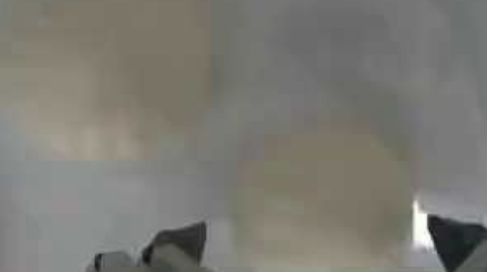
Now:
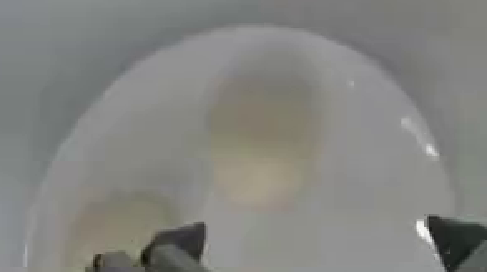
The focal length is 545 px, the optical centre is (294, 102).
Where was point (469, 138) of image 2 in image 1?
out of view
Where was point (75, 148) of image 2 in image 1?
out of view
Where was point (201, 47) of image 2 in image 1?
out of view
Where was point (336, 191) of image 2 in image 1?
[266, 128]
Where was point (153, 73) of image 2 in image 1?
out of view
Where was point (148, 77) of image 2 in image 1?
out of view
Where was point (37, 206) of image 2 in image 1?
out of view
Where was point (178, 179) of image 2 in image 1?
out of view
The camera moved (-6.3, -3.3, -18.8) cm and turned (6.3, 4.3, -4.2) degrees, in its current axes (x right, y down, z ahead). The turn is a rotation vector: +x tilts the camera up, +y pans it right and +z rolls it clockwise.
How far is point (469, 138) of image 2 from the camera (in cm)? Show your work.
In image 1: out of view, so can't triangulate
Depth by eye ≈ 46.8 cm
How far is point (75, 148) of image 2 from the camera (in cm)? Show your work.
In image 1: out of view, so can't triangulate
Depth by eye ≈ 34.0 cm
